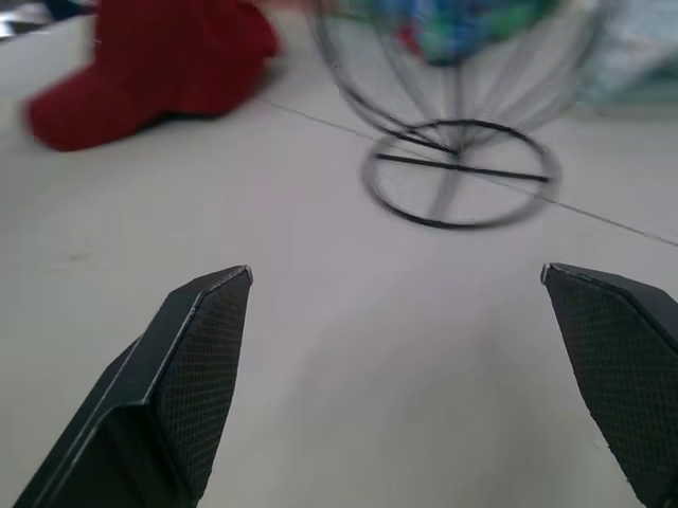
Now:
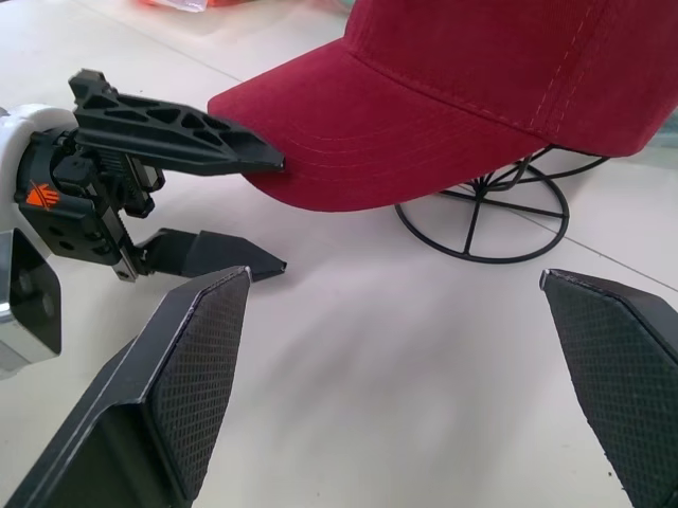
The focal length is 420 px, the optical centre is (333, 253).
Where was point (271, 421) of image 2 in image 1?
hidden
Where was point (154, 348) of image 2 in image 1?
on the gripper
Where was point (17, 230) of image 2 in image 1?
out of view
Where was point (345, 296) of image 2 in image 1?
[308, 272]
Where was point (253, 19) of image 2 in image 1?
hidden
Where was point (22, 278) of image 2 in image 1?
out of view
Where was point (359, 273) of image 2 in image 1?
[324, 248]
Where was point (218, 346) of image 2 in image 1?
on the gripper
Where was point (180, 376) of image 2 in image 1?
on the gripper
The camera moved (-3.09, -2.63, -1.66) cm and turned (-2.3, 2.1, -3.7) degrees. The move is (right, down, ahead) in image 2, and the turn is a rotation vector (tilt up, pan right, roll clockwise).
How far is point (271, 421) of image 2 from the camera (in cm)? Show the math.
Same point in image 1: hidden, so can't triangulate
Estimated depth ≈ 20.6 cm
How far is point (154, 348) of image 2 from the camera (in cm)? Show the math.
Same point in image 1: it moves with the camera, so can't triangulate
Estimated depth ≈ 6.4 cm
